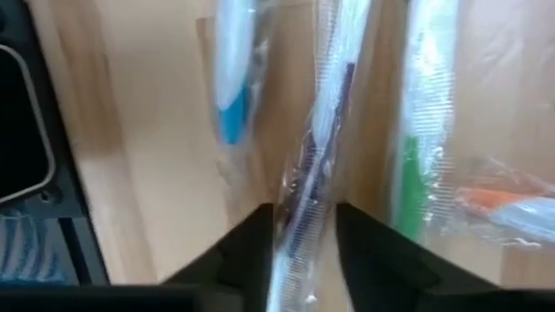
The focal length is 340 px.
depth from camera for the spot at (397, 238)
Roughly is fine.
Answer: about 8cm
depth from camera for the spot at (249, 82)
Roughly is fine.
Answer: about 8cm
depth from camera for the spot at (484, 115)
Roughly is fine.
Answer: about 7cm
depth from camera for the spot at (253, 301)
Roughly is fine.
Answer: about 6cm
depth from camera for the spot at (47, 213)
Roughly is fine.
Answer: about 10cm
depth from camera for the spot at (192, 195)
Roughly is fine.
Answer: about 9cm
